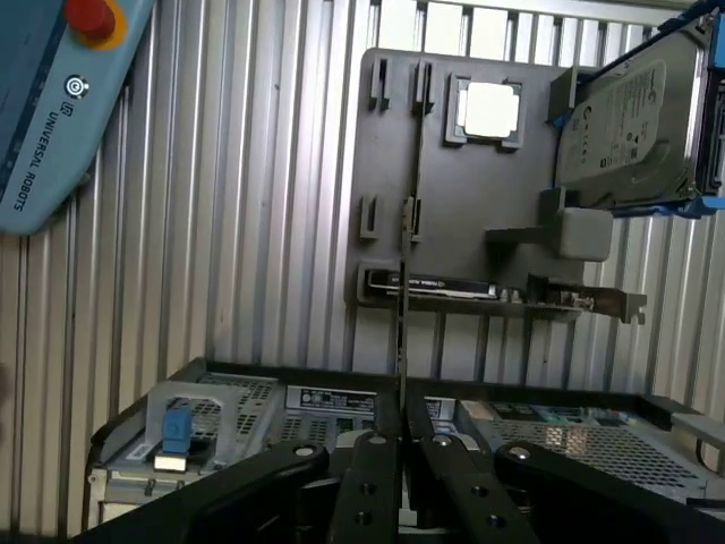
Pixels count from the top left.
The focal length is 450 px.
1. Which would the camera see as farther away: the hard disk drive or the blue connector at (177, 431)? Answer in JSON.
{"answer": "hard disk drive"}
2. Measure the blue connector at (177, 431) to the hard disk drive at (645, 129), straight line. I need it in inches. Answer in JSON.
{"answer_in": 12.6}
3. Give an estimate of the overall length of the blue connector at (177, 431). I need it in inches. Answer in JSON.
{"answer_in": 0.9}
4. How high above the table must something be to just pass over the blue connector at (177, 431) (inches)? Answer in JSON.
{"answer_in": 6.4}
